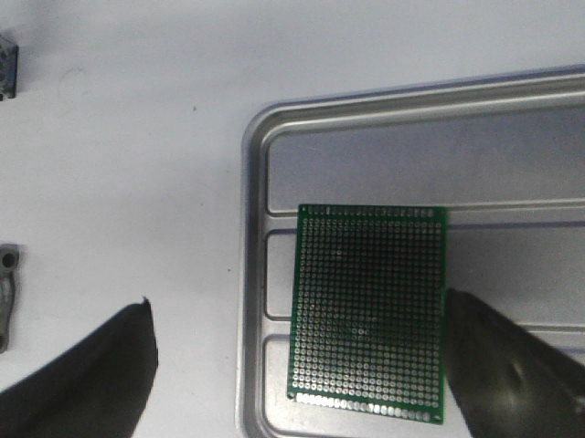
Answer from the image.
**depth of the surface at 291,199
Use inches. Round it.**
Approx. 8 inches.

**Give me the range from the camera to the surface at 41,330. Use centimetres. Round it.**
Approx. 23 centimetres.

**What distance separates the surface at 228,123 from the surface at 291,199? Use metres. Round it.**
Approx. 0.05 metres.

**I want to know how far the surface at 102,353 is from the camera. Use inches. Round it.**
Approx. 3 inches.

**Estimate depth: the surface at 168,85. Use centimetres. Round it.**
Approx. 23 centimetres.

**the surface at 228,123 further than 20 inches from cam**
No.

